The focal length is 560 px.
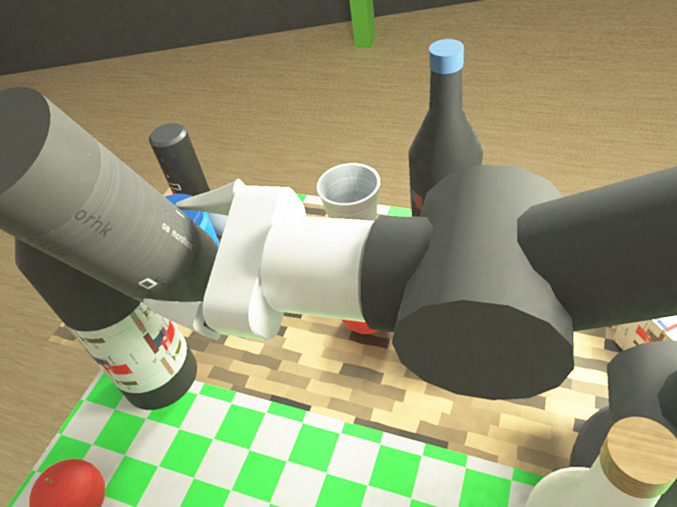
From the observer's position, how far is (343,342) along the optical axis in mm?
662

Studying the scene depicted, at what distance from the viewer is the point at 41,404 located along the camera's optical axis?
1.72 metres

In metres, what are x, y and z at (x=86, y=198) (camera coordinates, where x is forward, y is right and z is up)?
(0.323, -0.145, 0.031)

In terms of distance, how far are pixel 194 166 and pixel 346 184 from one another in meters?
0.22

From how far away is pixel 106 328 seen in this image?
52.1 cm

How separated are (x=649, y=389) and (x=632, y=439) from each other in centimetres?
21.0

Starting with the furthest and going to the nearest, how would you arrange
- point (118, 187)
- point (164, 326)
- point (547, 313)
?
1. point (164, 326)
2. point (118, 187)
3. point (547, 313)

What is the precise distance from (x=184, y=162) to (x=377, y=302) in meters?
0.53

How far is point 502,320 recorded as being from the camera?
28.6 centimetres

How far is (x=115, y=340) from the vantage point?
0.54 meters

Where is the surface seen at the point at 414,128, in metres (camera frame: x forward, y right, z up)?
(2.427, 0.327, 0.542)

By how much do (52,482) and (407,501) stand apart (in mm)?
332

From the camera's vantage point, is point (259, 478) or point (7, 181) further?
point (259, 478)

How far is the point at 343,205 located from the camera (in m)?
0.70

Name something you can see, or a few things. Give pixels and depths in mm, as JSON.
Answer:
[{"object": "cup", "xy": [350, 190], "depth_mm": 773}, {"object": "can", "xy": [178, 160], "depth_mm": 776}, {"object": "bottle", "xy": [94, 206], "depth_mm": 329}]

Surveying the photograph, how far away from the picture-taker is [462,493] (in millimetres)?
529

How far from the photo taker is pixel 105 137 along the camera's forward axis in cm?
270.0

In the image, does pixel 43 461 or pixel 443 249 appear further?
pixel 43 461
